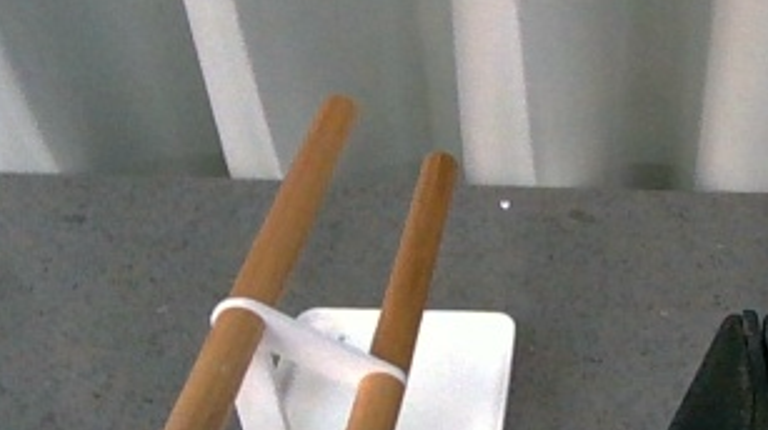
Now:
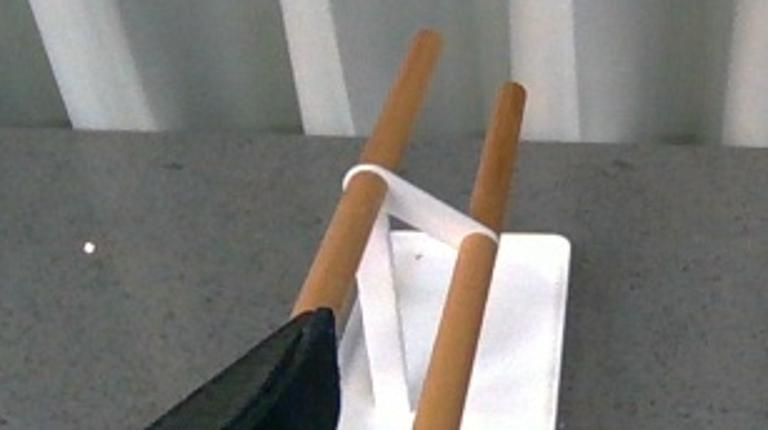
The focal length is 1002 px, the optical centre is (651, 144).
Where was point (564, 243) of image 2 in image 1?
[507, 323]
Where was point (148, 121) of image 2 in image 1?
[49, 161]
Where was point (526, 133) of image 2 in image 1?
[473, 178]
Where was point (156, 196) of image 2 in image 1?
[50, 258]
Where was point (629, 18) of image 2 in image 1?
[588, 53]
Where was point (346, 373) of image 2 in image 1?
out of view
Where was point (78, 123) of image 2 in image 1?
out of view
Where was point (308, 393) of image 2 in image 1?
on the gripper
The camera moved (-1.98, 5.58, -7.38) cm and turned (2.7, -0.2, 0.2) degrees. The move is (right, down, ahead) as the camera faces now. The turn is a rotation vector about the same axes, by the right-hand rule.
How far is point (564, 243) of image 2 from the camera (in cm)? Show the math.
Same point in image 1: (507, 323)
Lens distortion: small
Corrected for the turn = (507, 323) rotated by (-2.7, 0.2, -0.2) degrees = (510, 373)
Disparity in y = 373 - 243 = 130 px
Pixels from centre = 373 - 144 = 229 px
Depth = (focal length × move down - pixels from centre × move ahead) / disparity = (1002 × 5.58 - 229 × (-7.38)) / 130 = (5591.16 - (-1690.02)) / 130 = 7281.18 / 130 = 56.0 cm
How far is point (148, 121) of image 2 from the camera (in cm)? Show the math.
Same point in image 1: (49, 161)
Lens distortion: small
Corrected for the turn = (49, 161) rotated by (-2.7, 0.2, -0.2) degrees = (53, 210)
Disparity in x = 53 - 148 = -95 px
Pixels from centre = 53 - 651 = -598 px
Depth = (focal length × move right - pixels from centre × move ahead) / disparity = (1002 × (-1.98) - (-598) × (-7.38)) / (-95) = (-1983.96 - 4413.24) / (-95) = -6397.2 / (-95) = 67.3 cm
